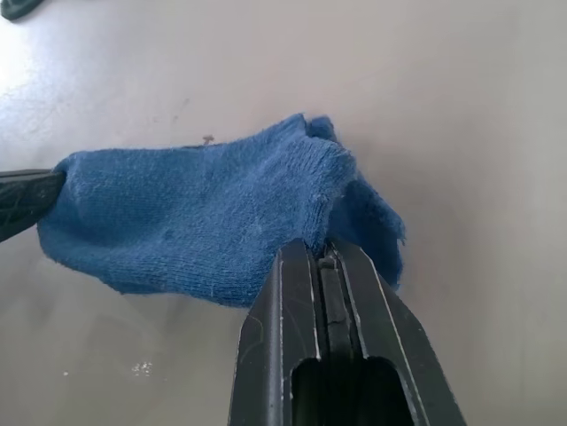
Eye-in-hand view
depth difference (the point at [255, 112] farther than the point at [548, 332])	9 centimeters
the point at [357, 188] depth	11 centimeters
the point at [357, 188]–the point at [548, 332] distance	8 centimeters
